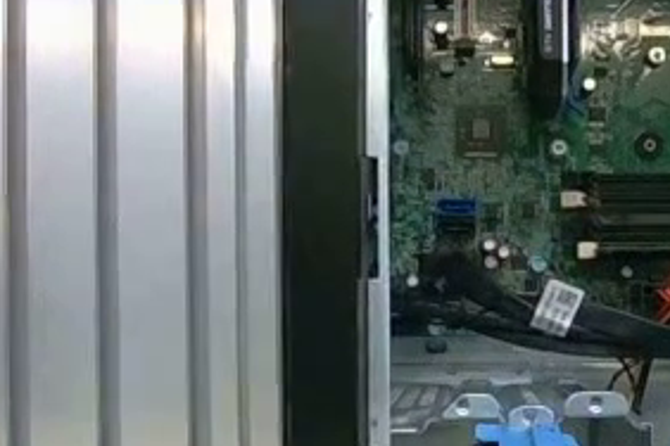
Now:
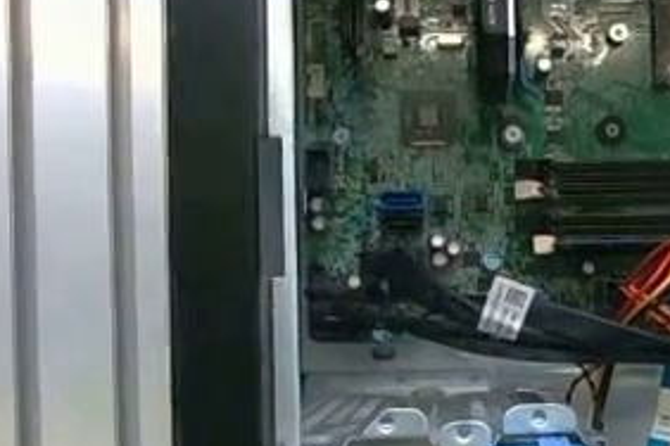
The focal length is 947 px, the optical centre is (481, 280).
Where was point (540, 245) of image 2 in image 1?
[584, 251]
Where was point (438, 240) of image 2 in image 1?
[489, 244]
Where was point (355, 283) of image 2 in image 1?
[413, 282]
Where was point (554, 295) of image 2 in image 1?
[594, 296]
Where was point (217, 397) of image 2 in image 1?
[321, 380]
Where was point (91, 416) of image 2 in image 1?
[166, 400]
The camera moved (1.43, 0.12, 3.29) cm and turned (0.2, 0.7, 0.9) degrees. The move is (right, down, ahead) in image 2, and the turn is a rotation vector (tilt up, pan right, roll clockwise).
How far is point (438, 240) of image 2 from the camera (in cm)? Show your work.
Match in image 1: (489, 244)
Lens distortion: small
Corrected for the turn = (489, 244) rotated by (-0.2, -0.7, -0.9) degrees = (477, 247)
Shift in x = 477 - 438 = 39 px
Pixels from centre = 477 - 481 = -4 px
Depth = (focal length * move right - pixels from centre * move ahead) / shift = (947 * 1.43 - (-4) * 3.29) / 39 = (1354.21 - (-13.16)) / 39 = 1367.37 / 39 = 35.1 cm
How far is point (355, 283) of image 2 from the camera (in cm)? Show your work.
Match in image 1: (413, 282)
Lens distortion: small
Corrected for the turn = (413, 282) rotated by (-0.2, -0.7, -0.9) degrees = (401, 286)
Shift in x = 401 - 355 = 46 px
Pixels from centre = 401 - 481 = -80 px
Depth = (focal length * move right - pixels from centre * move ahead) / shift = (947 * 1.43 - (-80) * 3.29) / 46 = (1354.21 - (-263.2)) / 46 = 1617.41 / 46 = 35.2 cm
